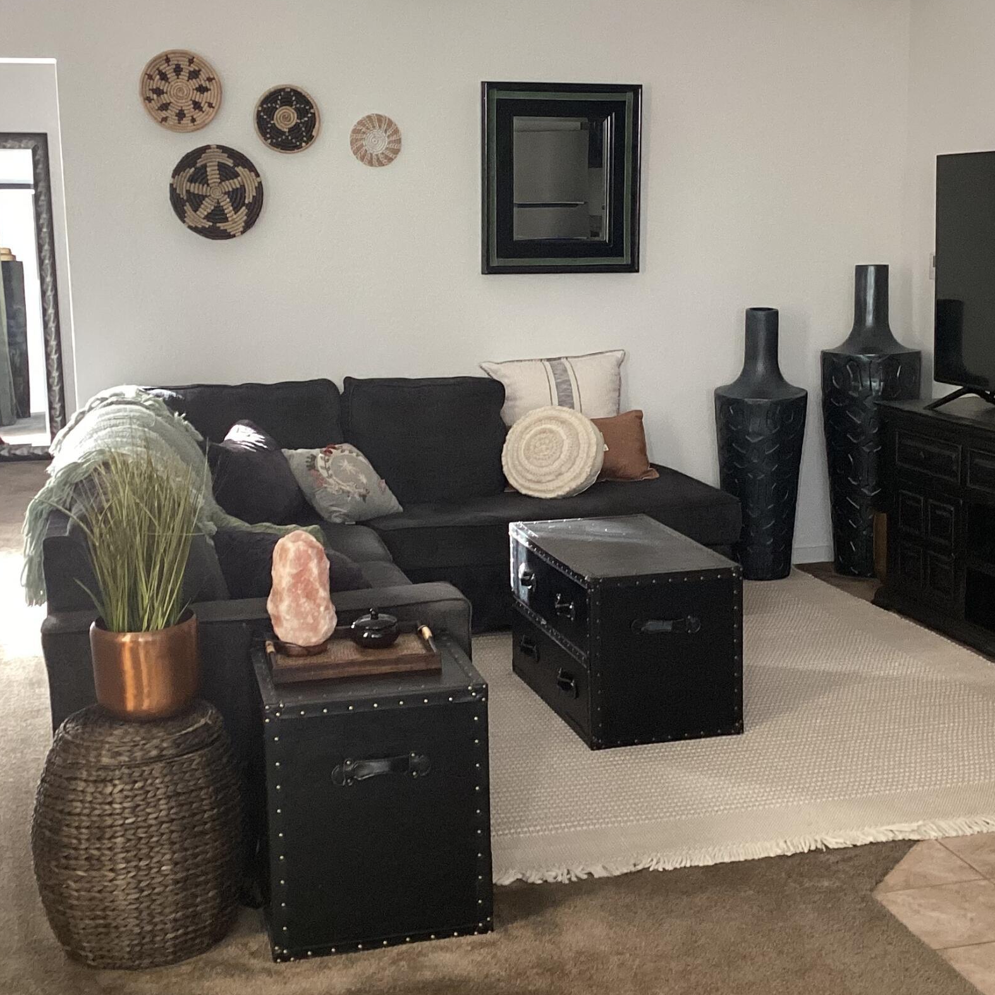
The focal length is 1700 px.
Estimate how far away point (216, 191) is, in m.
6.379
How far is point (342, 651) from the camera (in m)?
3.757
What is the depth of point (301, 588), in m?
3.749
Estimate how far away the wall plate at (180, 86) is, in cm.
631.2
